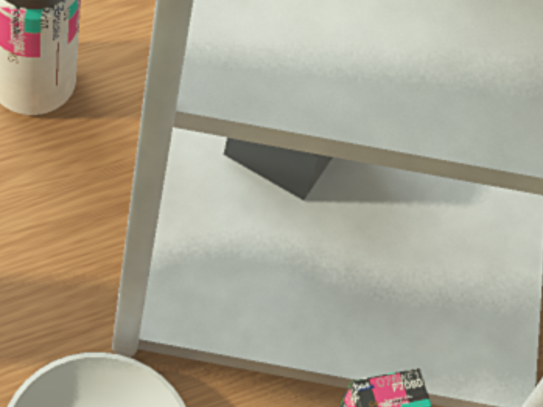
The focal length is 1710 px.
Input: Say the depth of the jar at x=33, y=19.
A) 448.2 cm B) 49.4 cm C) 103.1 cm D) 214.9 cm
Output: C)
Input: Quick one: depth of point x=318, y=342?
A) 52.1 cm B) 107.4 cm C) 154.2 cm D) 74.8 cm
Output: B)
Input: Tell me the distance from the camera to point x=122, y=163.
A) 53.3 cm B) 240.4 cm C) 510.4 cm D) 113.2 cm
Output: D)
Input: Which is nearer in depth, point x=411, y=354 or point x=156, y=95?
A) point x=411, y=354 B) point x=156, y=95
Output: B)
